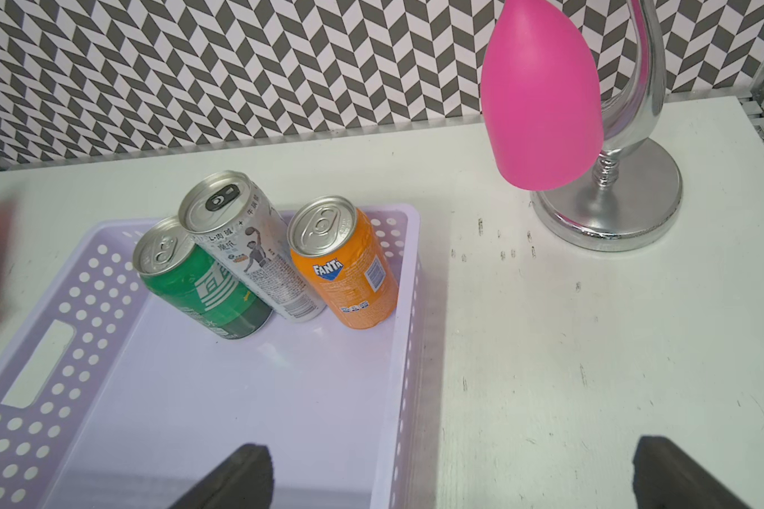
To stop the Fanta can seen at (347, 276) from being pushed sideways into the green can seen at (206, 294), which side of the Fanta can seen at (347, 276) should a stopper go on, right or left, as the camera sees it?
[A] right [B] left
[B]
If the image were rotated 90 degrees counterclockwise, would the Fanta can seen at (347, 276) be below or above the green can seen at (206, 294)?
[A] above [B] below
[A]
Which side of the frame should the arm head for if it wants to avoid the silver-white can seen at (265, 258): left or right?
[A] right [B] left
[A]
